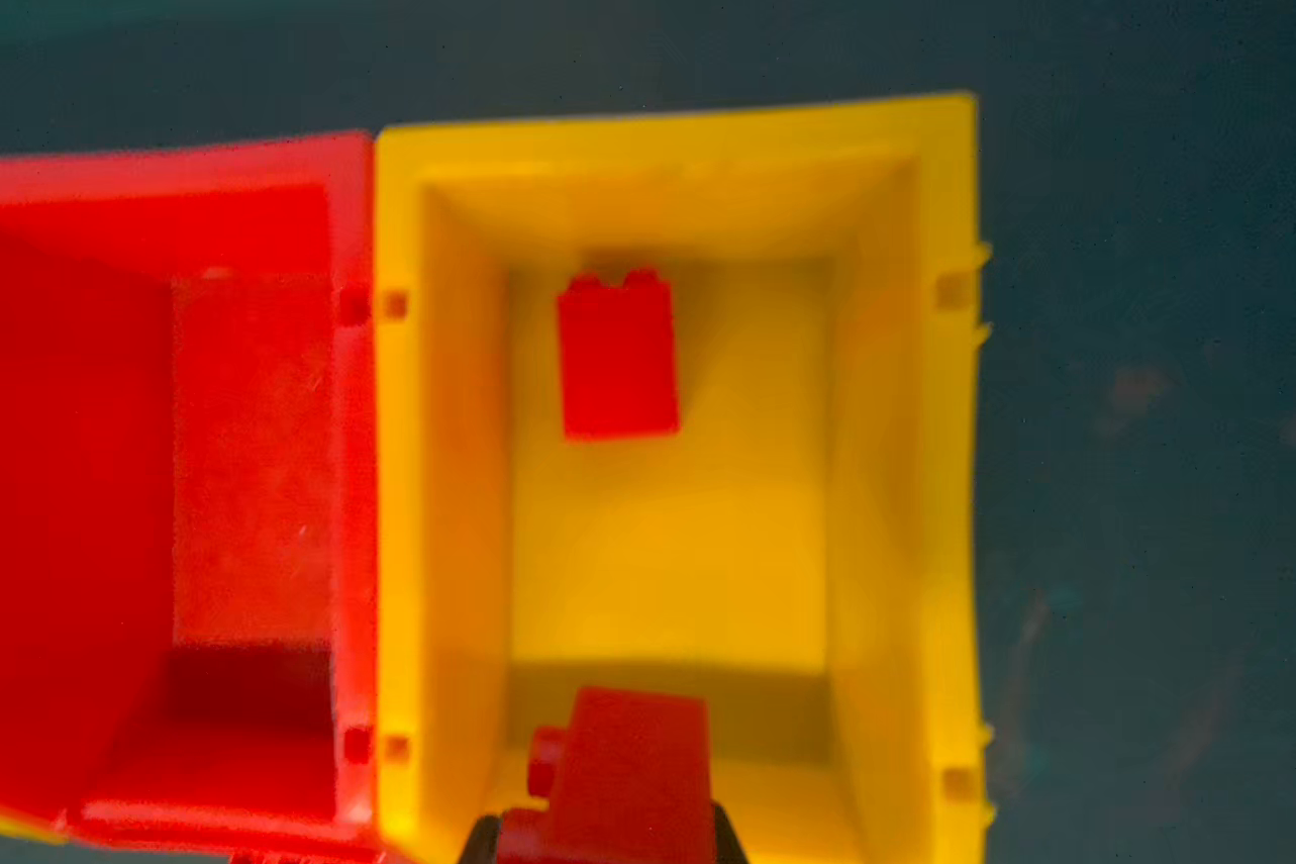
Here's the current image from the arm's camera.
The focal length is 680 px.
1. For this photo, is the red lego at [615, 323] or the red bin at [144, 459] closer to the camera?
The nearer one is the red lego.
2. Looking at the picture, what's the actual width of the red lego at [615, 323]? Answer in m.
I'd estimate 0.031 metres.
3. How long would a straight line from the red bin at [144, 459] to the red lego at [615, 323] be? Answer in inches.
Roughly 6.2 inches.
